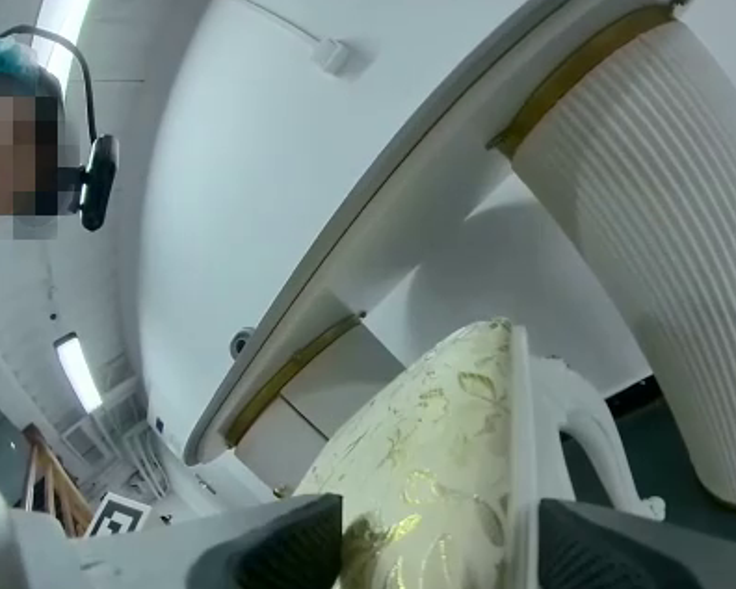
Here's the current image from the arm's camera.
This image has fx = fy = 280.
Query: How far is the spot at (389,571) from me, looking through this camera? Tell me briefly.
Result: About 6.1 cm.
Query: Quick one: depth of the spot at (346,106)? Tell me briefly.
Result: 38.5 cm, roughly.
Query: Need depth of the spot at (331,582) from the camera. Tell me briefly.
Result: Roughly 6.7 cm.
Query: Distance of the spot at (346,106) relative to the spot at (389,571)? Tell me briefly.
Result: roughly 47.7 cm
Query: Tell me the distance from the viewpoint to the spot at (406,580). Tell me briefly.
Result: That's 5.7 cm.
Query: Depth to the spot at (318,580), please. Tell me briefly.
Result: It's roughly 6.2 cm from the lens.
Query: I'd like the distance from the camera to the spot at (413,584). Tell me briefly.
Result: Looks like 5.5 cm.
